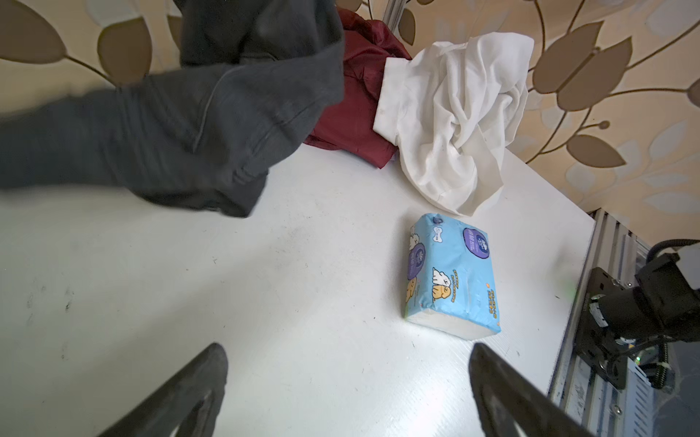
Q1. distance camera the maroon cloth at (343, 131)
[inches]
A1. 17.8 in

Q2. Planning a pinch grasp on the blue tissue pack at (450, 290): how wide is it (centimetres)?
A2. 10.7 cm

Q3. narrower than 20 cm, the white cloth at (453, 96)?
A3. no

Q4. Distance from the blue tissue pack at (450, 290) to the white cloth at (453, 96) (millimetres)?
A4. 309 mm

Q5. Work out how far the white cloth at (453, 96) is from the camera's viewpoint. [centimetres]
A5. 41.6 cm

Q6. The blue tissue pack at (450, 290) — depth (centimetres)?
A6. 28.3 cm

